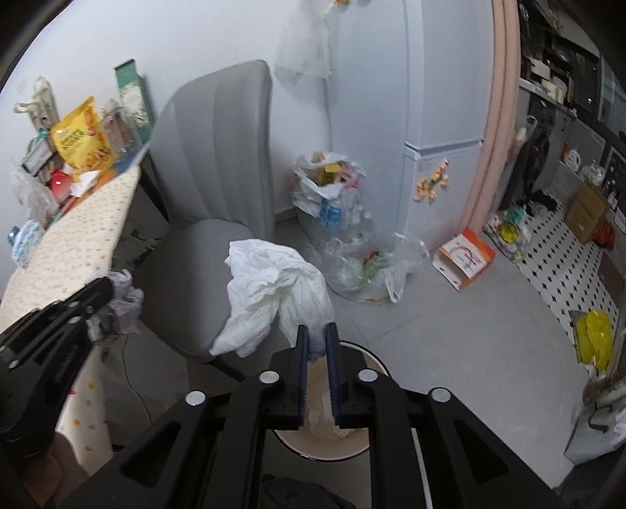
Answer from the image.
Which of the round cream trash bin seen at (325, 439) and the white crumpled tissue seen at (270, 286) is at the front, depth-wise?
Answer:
The white crumpled tissue, it seems.
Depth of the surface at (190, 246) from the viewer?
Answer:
About 66.9 centimetres.
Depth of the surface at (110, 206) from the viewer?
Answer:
The depth is 32.3 centimetres.
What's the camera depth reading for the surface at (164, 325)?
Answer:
Depth: 50.5 centimetres.
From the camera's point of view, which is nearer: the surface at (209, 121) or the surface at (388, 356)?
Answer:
That's the surface at (209, 121).
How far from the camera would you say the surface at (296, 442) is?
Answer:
Around 38.6 centimetres.
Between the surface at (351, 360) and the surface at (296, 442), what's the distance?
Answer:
approx 43.1 centimetres
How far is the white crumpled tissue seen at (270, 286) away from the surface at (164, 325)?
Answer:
About 52.2 centimetres apart.
